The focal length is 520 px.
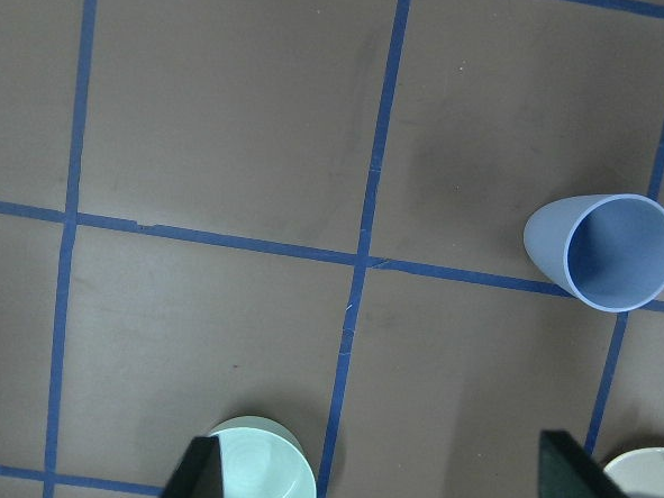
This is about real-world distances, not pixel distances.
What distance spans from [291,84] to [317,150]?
0.055 m

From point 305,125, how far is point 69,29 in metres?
0.198

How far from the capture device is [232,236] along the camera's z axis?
1.437ft

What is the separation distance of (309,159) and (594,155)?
0.238 metres

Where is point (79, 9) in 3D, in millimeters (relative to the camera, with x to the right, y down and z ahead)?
(-197, -186, 410)

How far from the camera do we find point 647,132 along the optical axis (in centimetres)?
43.2

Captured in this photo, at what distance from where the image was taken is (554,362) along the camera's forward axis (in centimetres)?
46.0

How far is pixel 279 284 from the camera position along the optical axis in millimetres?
445

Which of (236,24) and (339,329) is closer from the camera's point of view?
(236,24)

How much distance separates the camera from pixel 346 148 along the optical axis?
429 mm

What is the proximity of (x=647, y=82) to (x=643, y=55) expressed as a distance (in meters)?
0.022

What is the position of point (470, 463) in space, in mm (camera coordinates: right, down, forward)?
(127, 197, 473)

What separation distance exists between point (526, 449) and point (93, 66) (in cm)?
49.4

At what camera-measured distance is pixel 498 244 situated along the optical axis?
0.443m

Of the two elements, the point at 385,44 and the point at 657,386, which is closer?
the point at 385,44

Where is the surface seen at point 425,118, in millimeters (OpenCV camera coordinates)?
(76, -106, 427)

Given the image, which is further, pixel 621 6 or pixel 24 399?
pixel 24 399

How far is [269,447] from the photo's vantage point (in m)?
0.461

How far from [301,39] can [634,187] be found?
302 mm

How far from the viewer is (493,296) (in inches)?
17.71

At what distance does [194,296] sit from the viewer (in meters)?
0.445
